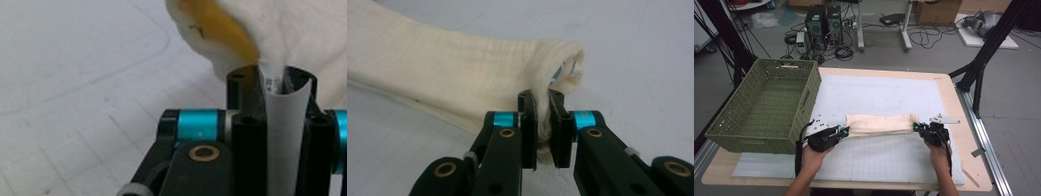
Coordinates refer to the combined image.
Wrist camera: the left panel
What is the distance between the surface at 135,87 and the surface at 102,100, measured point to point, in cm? 2.3 centimetres
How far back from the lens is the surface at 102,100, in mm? 227 millimetres
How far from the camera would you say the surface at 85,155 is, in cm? 19.8 centimetres
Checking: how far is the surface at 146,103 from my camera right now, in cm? 22.7 centimetres
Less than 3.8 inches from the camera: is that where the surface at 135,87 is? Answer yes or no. no
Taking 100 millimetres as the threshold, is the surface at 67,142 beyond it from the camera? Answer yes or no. yes
